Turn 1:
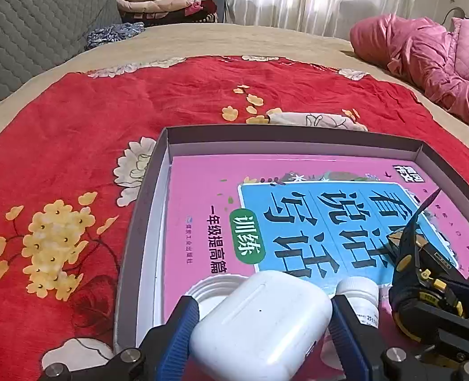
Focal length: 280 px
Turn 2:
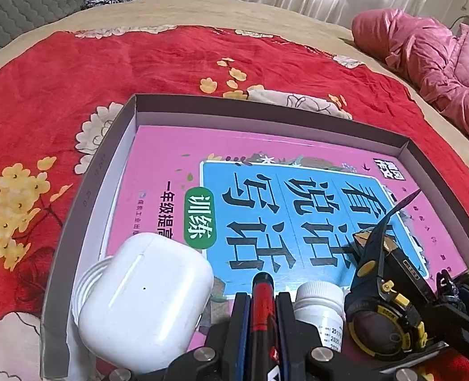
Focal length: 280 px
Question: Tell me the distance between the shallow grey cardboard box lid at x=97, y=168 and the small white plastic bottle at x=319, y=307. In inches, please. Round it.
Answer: About 6 in.

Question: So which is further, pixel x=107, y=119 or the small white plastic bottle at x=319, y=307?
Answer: Pixel x=107, y=119.

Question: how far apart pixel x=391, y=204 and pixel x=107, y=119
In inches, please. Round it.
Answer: About 11 in.

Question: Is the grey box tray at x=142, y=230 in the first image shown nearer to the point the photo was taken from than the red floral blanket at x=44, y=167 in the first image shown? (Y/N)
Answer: Y.

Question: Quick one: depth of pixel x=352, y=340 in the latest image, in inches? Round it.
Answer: About 5 in.

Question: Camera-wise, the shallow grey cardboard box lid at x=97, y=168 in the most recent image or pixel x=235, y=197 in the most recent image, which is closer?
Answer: The shallow grey cardboard box lid at x=97, y=168 in the most recent image.

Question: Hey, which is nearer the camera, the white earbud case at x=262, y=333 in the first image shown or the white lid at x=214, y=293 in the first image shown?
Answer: The white earbud case.

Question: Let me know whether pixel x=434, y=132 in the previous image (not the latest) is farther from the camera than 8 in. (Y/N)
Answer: Y.

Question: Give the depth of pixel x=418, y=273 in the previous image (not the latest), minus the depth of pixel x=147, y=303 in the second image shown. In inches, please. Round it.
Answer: 1 in.

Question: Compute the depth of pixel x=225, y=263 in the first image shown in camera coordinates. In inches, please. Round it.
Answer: About 7 in.

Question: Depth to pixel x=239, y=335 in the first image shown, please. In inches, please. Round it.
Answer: About 3 in.

